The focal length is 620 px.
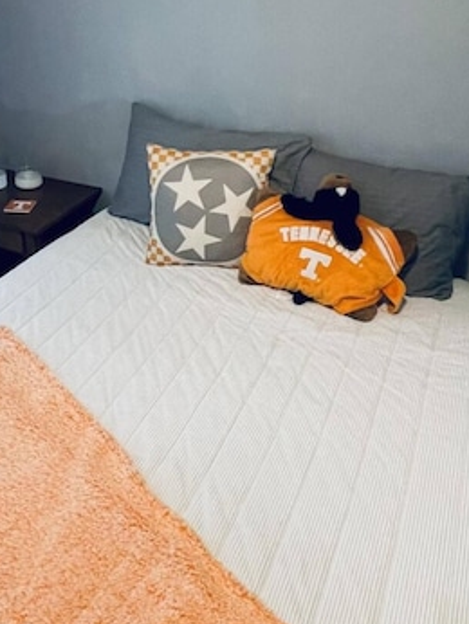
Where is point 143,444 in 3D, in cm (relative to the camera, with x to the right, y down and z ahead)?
(-19, 27, 128)

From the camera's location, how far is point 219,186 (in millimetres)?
1852

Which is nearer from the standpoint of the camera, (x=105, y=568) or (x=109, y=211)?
(x=105, y=568)

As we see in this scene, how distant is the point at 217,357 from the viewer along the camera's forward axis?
1.53m

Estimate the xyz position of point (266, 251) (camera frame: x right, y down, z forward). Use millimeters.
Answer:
(81, -179, 1774)

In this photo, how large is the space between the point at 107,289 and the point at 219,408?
0.60 m

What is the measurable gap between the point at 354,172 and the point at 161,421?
1.03 m

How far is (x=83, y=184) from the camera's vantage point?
2.47 meters

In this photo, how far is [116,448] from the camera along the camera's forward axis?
1.24m

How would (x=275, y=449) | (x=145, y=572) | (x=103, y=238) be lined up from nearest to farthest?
(x=145, y=572) < (x=275, y=449) < (x=103, y=238)

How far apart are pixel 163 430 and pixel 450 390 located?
67cm

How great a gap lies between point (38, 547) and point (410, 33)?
1.68 metres

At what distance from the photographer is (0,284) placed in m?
1.77

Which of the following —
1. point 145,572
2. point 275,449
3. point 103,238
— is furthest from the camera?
point 103,238

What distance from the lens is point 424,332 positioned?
5.52 ft

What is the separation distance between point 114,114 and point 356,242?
1.12 m

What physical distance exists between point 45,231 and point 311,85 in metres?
1.05

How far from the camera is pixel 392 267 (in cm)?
174

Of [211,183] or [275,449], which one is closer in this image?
[275,449]

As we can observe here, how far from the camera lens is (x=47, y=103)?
2.35 metres

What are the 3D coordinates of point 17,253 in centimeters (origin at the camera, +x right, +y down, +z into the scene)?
(-82, -22, 223)

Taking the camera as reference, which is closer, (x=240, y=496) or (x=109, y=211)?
(x=240, y=496)

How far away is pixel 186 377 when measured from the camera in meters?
1.46
